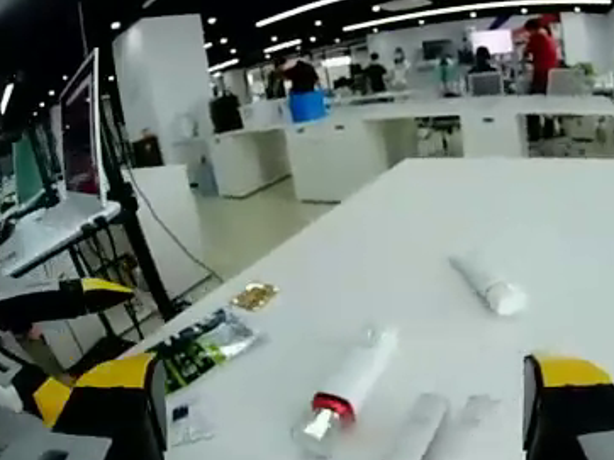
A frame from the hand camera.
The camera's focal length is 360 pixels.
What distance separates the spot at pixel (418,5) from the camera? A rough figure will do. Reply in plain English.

The z-distance from the camera to the spot at pixel (418,5) is 187 inches.

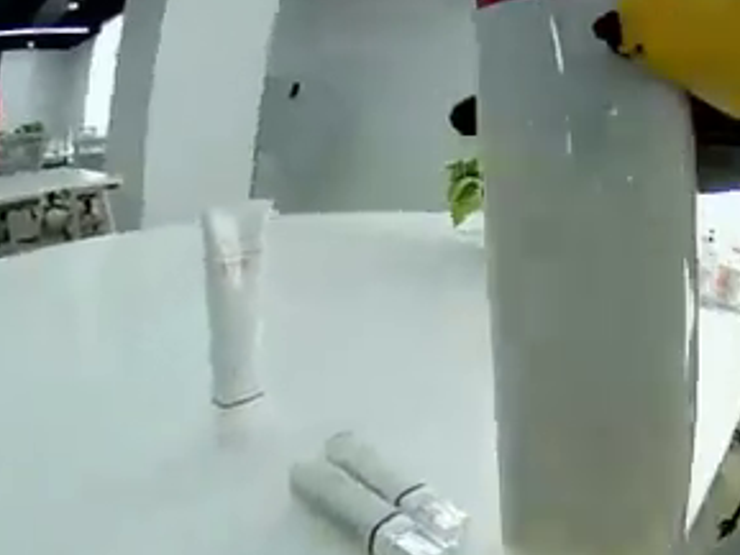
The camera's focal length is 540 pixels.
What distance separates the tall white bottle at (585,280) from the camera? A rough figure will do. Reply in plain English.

The z-distance from the camera to the tall white bottle at (585,280) is 3 inches.

